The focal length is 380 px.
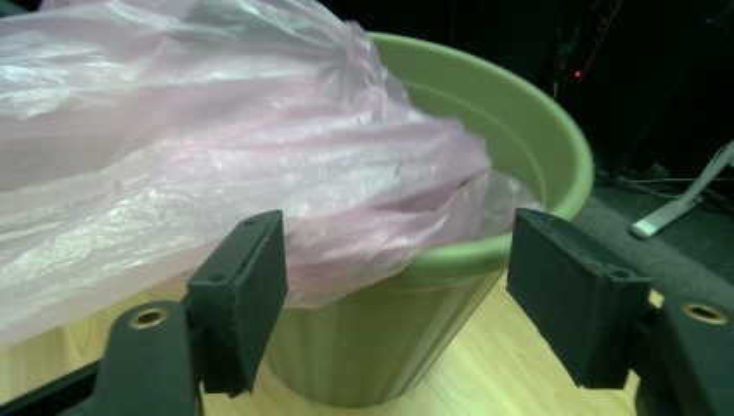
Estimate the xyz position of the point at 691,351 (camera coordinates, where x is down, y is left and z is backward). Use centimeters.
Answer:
(2.0, -4.5, -5.2)

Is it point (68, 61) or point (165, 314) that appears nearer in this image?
point (165, 314)

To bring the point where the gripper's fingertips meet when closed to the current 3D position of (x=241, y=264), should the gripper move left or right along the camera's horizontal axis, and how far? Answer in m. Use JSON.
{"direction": "left", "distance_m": 0.032}

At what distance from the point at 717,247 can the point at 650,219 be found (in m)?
0.260

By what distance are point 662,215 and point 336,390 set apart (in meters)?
1.763

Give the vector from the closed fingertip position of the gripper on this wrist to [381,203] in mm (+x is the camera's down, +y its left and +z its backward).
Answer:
(-8, 4, -16)

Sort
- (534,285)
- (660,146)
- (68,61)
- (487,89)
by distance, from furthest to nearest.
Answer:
1. (660,146)
2. (487,89)
3. (68,61)
4. (534,285)

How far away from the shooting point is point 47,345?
0.280 m

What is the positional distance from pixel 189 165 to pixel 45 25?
87 millimetres

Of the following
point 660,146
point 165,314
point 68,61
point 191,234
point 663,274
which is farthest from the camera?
point 660,146

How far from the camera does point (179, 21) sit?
157mm

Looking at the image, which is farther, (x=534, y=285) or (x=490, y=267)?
(x=490, y=267)

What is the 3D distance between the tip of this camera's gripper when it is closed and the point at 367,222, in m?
0.011

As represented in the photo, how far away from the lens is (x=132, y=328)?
59 millimetres

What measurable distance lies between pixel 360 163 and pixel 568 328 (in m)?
0.088

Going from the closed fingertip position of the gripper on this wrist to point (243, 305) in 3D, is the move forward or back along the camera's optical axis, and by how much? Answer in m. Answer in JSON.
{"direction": "back", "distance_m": 0.046}

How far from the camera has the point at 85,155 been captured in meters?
0.129

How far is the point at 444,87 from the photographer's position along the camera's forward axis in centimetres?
28.4

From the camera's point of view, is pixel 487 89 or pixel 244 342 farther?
pixel 487 89

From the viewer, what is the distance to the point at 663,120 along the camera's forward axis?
4.538 ft

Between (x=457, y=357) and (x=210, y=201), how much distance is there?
10.27 inches

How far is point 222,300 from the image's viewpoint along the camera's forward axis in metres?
0.064

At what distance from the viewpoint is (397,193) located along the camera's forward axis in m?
0.134

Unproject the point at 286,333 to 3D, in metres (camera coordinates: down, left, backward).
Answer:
(0.068, 0.043, -0.205)

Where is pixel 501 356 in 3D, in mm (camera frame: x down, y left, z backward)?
(125, -114, -316)

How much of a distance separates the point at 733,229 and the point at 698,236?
7.61 inches

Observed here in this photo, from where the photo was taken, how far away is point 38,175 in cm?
12.2
